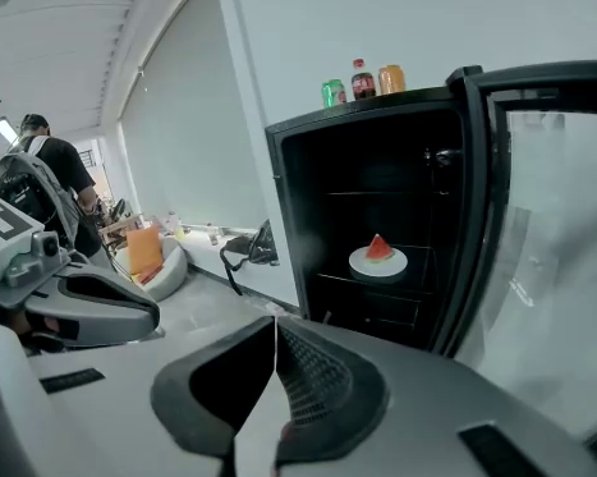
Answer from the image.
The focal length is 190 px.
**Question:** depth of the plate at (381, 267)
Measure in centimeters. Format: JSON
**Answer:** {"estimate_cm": 51.8}

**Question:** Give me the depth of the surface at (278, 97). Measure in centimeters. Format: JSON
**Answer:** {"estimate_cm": 71.0}

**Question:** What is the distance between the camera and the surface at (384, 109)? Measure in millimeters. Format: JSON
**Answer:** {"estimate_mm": 262}

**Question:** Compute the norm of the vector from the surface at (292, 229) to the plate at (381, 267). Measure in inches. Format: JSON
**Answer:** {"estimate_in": 10.7}

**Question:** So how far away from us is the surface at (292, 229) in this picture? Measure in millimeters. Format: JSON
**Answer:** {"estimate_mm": 469}

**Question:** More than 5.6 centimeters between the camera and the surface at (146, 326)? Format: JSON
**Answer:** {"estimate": true}

